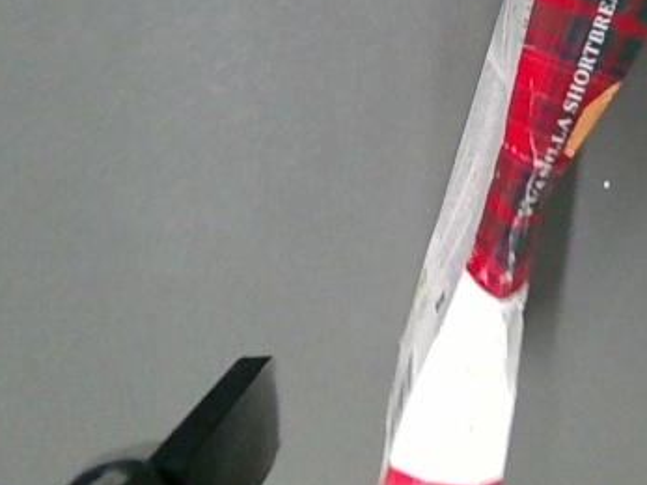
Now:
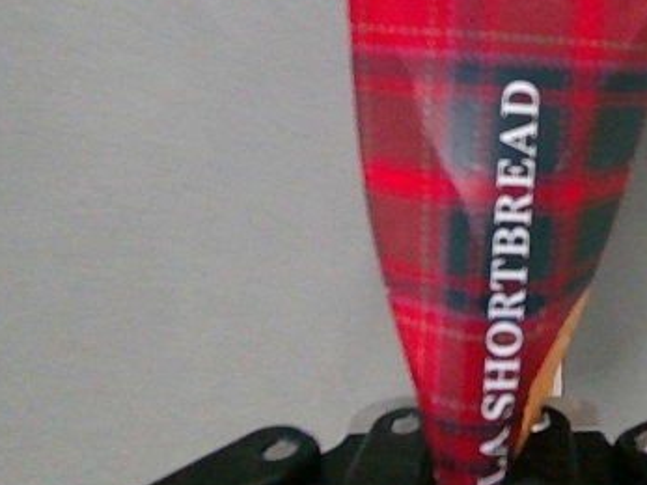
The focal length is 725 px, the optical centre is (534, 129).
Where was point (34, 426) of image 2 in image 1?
[54, 360]
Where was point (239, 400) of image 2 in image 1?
[219, 313]
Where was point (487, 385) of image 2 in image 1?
moved
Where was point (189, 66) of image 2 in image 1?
[85, 22]
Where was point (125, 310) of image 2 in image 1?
[98, 250]
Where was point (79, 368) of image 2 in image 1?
[75, 306]
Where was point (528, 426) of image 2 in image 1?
on the gripper
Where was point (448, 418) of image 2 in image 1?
on the gripper
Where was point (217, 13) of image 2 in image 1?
out of view
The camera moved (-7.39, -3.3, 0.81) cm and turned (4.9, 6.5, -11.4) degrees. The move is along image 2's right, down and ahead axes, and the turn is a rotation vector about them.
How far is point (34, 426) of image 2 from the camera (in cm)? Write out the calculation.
In image 1: (54, 360)
Lens distortion: small
Without the rotation = (54, 360) rotated by (-4.9, -6.5, 11.4) degrees = (-139, 333)
Disparity in x = -139 - 34 = -173 px
Pixels from centre = -139 - 534 = -673 px
Depth = (focal length * move right - pixels from centre * move ahead) / disparity = (725 * (-7.39) - (-673) * 0.81) / (-173) = (-5357.75 - (-545.13)) / (-173) = -4812.62 / (-173) = 27.8 cm
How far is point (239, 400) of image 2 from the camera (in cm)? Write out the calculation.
In image 1: (219, 313)
Lens distortion: small
Without the rotation = (219, 313) rotated by (-4.9, -6.5, 11.4) degrees = (67, 313)
Disparity in x = 67 - 239 = -172 px
Pixels from centre = 67 - 534 = -467 px
Depth = (focal length * move right - pixels from centre * move ahead) / disparity = (725 * (-7.39) - (-467) * 0.81) / (-172) = (-5357.75 - (-378.27)) / (-172) = -4979.48 / (-172) = 29.0 cm
